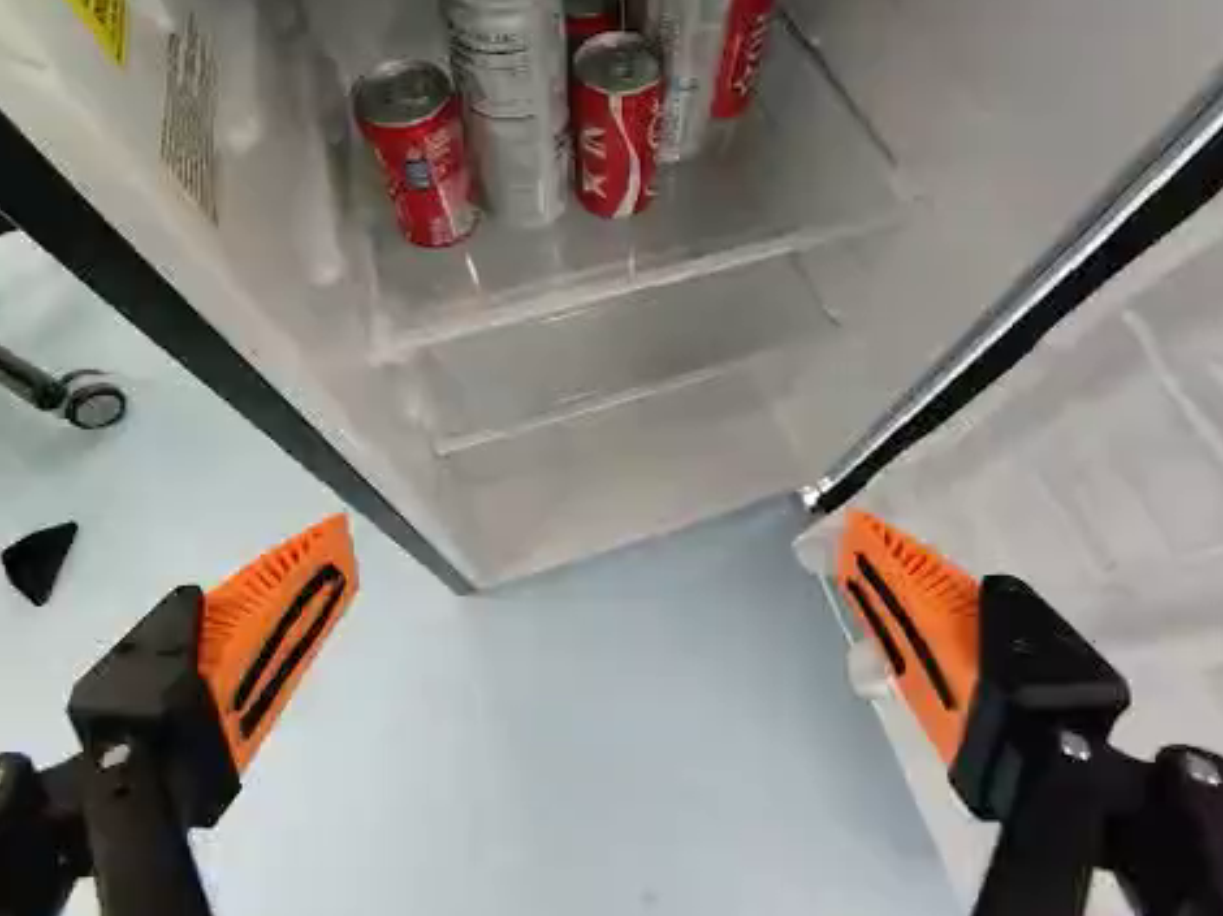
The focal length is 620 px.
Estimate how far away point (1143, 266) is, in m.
0.256
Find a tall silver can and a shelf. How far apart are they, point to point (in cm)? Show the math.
Tall silver can: pixel (508, 81), depth ≈ 32.8 cm
Shelf: pixel (625, 282), depth ≈ 41.1 cm
Offset in the image plane ≈ 11.3 cm
Depth offset = 41.1 - 32.8 = 8.3 cm
Straight-line distance = √(offset in the image plane² + depth offset²) = √(11.3² + 8.3²) = 14.0 cm
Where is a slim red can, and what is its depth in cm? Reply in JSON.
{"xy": [748, 29], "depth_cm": 41.7}
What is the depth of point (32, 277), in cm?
86.9
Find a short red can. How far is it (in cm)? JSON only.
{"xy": [417, 160], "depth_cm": 35.5}
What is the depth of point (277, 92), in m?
0.319
